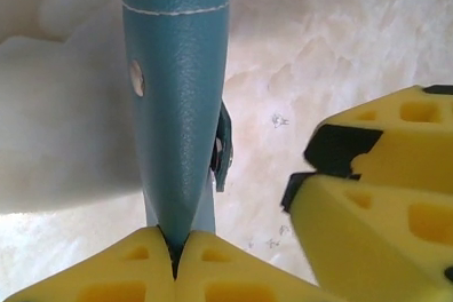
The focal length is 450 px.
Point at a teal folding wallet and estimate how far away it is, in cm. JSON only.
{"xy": [175, 8], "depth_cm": 7.3}
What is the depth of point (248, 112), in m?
0.221
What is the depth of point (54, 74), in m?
0.145
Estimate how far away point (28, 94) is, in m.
0.140
